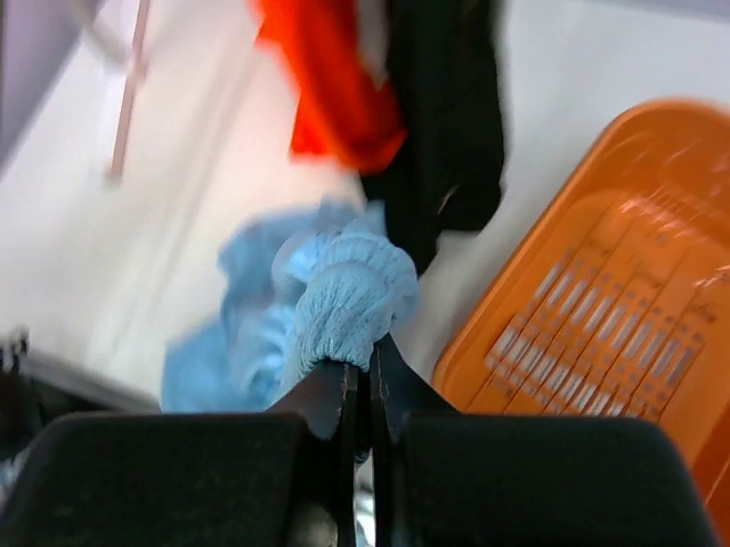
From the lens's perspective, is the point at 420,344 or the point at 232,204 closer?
the point at 420,344

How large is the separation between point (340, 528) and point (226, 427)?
45 millimetres

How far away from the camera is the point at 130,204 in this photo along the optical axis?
0.603 meters

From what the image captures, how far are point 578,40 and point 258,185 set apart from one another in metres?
0.485

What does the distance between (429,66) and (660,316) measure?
0.386 meters

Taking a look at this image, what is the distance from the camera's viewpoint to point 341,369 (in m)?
0.104

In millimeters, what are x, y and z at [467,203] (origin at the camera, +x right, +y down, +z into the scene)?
(105, -81, 482)

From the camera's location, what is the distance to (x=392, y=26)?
296 mm

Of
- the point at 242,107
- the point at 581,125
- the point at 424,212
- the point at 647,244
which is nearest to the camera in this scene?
the point at 424,212

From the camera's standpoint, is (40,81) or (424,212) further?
(40,81)

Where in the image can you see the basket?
(616, 295)

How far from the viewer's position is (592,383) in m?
0.474

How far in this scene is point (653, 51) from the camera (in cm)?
59.8

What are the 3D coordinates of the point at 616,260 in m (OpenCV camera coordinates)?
(0.281, -0.021, 0.506)

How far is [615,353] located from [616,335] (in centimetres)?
2.0

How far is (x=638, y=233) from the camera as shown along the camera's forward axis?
51.0cm

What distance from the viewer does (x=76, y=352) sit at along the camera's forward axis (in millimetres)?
551

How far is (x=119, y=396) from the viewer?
0.530m
